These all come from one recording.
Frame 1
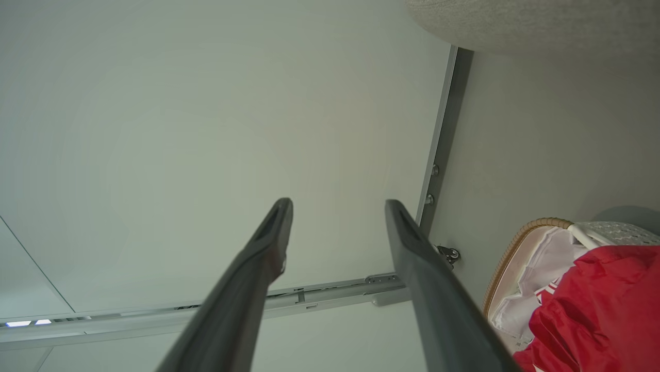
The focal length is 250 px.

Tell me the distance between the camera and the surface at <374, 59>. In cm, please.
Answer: 58.8 cm
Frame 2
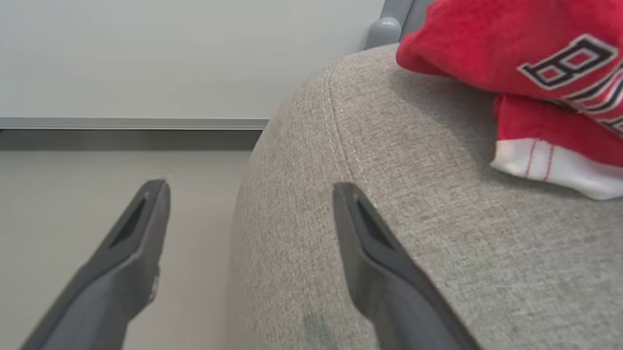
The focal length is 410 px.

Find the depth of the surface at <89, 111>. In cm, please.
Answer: 51.6 cm
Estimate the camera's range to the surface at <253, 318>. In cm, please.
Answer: 19.8 cm
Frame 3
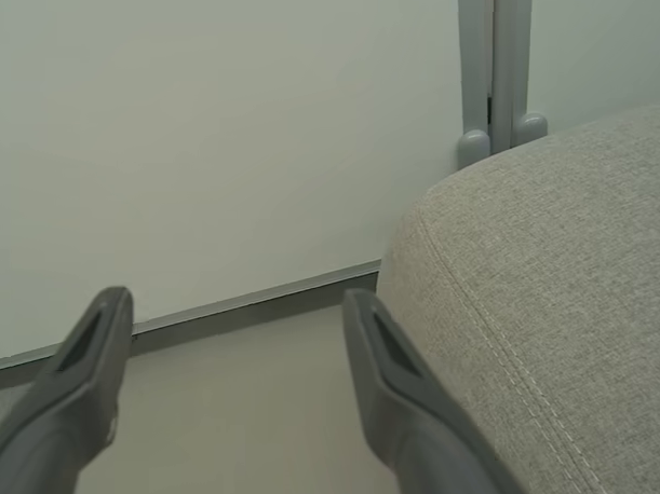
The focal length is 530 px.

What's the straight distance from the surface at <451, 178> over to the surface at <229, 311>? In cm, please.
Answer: 52.6 cm
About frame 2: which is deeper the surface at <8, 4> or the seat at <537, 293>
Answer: the surface at <8, 4>
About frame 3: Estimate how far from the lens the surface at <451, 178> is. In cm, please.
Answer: 44.9 cm
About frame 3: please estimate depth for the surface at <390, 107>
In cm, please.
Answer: 67.7 cm
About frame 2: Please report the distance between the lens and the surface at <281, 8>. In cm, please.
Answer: 47.8 cm
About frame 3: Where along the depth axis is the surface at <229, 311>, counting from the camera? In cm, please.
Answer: 87.6 cm
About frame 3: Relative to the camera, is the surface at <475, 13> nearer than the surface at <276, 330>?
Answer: yes
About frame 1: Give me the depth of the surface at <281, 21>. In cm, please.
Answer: 52.8 cm
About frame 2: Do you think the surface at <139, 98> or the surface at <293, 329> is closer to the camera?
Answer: the surface at <293, 329>
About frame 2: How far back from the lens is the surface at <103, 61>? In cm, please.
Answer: 46.9 cm
